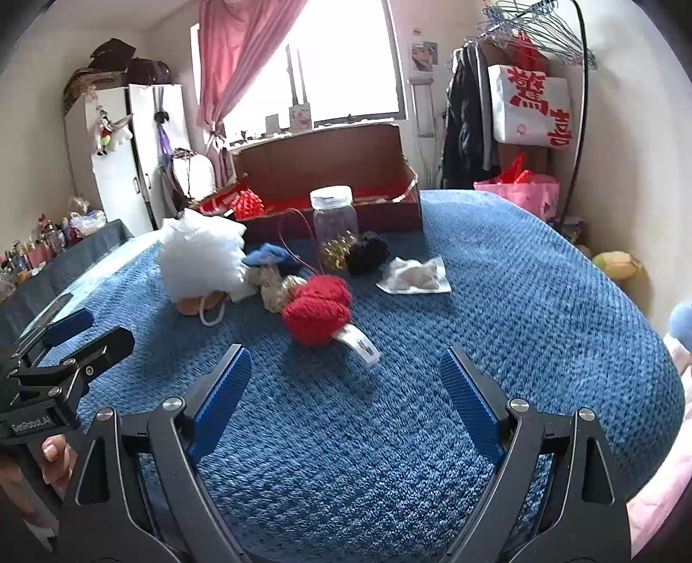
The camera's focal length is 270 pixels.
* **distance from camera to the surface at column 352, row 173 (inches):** 21.2
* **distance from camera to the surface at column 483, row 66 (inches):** 28.0
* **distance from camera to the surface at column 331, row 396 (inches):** 5.6
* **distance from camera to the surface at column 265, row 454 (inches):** 4.3
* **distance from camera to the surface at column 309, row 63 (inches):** 63.8
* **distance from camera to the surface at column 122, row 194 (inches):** 50.6
